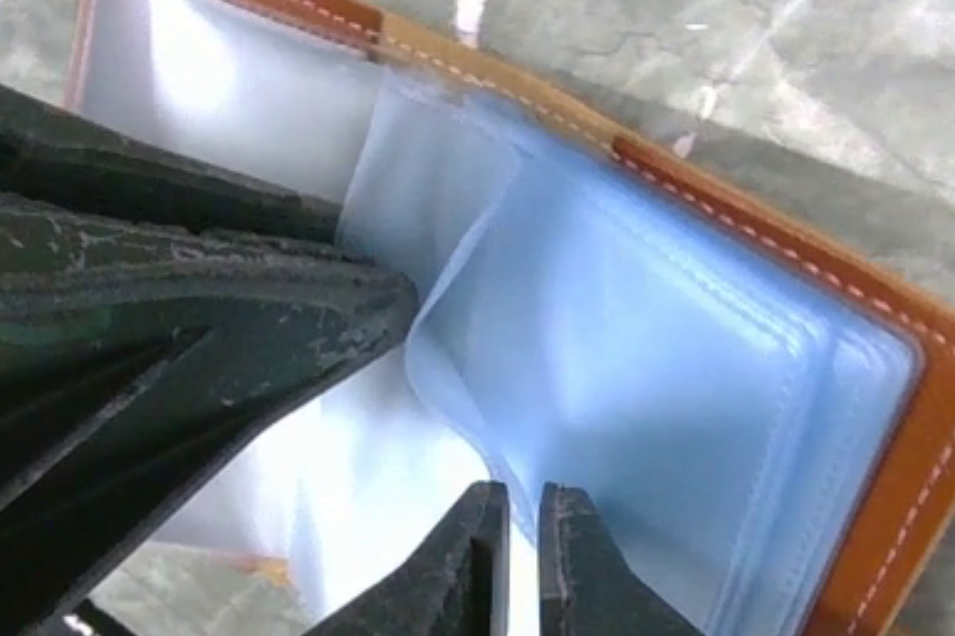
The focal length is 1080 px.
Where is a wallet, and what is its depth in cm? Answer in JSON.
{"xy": [669, 357], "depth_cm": 14.0}
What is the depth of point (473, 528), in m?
0.12
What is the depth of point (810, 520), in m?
0.14
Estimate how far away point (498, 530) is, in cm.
13.2
